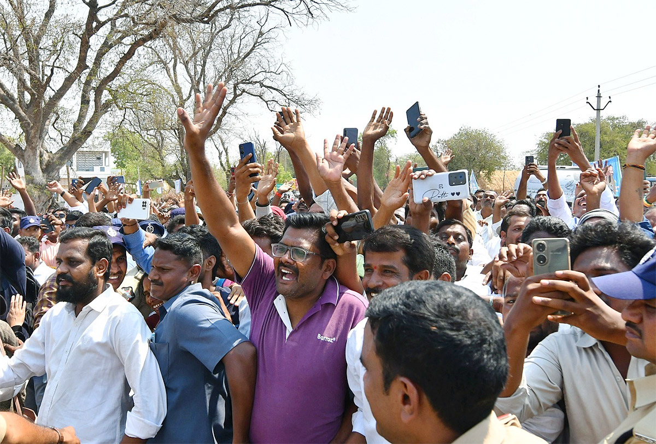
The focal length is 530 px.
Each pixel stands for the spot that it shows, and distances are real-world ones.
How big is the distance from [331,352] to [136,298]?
216cm

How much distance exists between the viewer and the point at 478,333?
1.32m

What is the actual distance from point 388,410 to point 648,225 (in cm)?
311

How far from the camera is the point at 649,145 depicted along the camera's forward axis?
12.2 feet

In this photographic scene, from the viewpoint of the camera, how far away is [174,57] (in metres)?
17.5

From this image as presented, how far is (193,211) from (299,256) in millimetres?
2973

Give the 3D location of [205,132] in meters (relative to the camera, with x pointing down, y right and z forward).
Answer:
(-0.44, -0.60, 2.58)

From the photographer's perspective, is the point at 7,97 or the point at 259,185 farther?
the point at 7,97

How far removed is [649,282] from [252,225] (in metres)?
2.79

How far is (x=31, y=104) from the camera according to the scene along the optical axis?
13461 mm

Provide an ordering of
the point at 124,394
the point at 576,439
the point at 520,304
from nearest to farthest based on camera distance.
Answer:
1. the point at 520,304
2. the point at 576,439
3. the point at 124,394

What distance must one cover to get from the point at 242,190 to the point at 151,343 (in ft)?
4.47

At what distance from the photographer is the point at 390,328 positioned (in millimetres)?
1378

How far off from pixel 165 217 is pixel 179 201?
3.86 meters

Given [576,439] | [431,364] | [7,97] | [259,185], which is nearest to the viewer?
[431,364]

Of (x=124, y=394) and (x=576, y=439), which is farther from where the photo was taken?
(x=124, y=394)

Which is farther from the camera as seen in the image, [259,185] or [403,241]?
[259,185]

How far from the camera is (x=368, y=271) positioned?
8.93 feet

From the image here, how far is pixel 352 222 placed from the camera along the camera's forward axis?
2414 mm

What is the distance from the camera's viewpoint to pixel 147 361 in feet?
7.98

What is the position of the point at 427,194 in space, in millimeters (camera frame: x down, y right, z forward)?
(-185, 664, 3551)

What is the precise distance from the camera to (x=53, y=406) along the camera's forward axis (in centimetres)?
248

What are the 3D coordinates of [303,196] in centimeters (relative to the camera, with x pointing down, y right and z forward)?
(-24, -24, 509)
